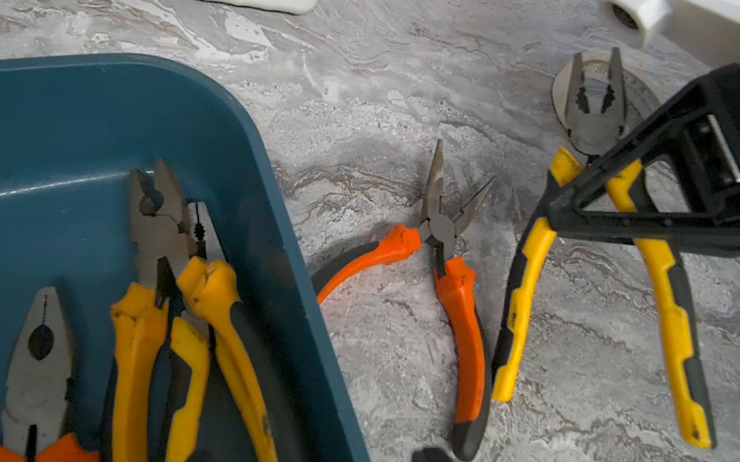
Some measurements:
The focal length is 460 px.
the surface at (451, 51) depth from viewpoint = 352 mm
distance to the surface at (415, 125) minus distance to the surface at (538, 439) = 63 mm
the surface at (97, 118) distance to camera = 191 mm
the surface at (448, 43) distance to camera = 356 mm
the surface at (568, 229) depth (from camera) = 237 mm
